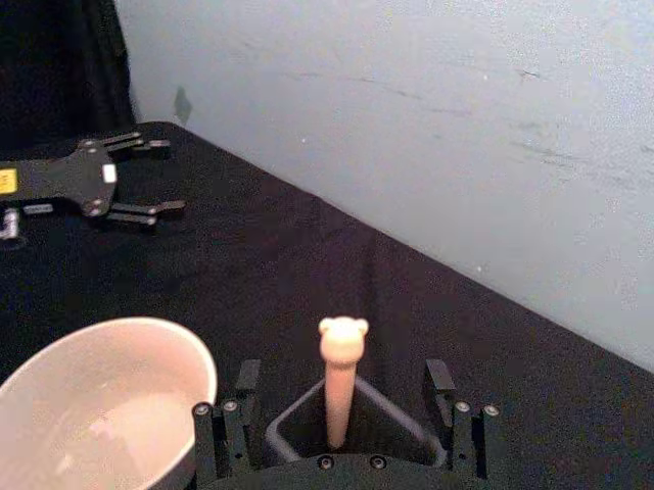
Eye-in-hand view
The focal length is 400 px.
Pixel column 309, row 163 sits 23.1in from the camera.
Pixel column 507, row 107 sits 14.3in from the camera.
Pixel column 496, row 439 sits 4.8in from the camera.
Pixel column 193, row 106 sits 29.4in from the camera.
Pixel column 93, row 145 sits 14.0in from the camera.
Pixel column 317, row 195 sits 23.6in from the camera.
